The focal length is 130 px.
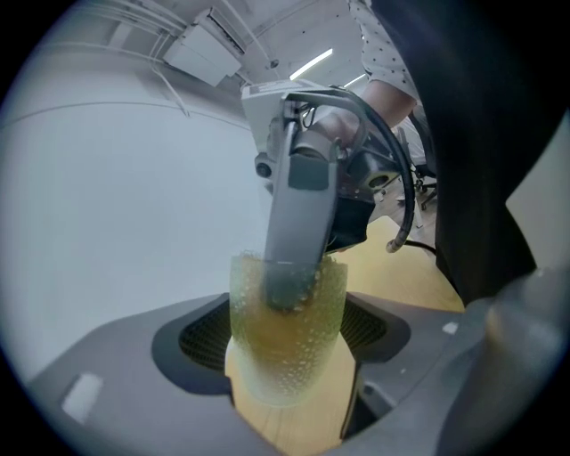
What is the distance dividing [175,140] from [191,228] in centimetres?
64.3

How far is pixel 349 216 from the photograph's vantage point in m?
0.121

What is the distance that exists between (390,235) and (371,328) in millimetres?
418

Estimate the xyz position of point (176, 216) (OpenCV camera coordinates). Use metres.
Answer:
(-0.452, -0.042, 0.473)

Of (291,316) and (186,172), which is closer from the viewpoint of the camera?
(291,316)

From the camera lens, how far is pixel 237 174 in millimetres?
1017

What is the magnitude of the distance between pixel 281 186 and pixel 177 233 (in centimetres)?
56.5

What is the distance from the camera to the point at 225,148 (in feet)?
3.523

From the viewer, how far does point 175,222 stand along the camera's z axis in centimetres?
45.7

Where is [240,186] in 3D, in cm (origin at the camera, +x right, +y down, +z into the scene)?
(-33.4, -30.3, 95.6)

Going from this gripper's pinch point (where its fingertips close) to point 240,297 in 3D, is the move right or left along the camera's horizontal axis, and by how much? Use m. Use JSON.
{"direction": "left", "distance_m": 0.026}

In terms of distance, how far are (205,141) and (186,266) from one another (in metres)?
0.995

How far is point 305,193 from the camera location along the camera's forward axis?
76 millimetres

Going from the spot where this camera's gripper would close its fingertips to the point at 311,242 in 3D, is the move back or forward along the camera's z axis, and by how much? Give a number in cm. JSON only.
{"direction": "back", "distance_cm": 3.1}

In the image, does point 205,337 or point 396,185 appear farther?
point 396,185

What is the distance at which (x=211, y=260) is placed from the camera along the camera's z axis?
1.696ft

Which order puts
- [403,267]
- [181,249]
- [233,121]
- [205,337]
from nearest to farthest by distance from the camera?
1. [205,337]
2. [403,267]
3. [181,249]
4. [233,121]

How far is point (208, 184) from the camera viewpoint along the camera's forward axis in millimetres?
711

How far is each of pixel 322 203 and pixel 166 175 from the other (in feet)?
2.505

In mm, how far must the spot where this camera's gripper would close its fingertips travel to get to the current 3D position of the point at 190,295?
468

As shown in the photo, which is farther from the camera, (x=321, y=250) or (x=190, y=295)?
(x=190, y=295)

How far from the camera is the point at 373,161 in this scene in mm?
95

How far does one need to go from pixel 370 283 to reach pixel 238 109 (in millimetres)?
3489

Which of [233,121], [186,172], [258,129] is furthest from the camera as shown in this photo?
[233,121]

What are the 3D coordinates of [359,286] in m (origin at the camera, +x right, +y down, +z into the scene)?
(0.192, 0.153, 0.301)

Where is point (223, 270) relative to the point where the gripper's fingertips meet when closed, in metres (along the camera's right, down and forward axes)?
(-0.274, 0.138, 0.433)

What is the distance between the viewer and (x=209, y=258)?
515 millimetres
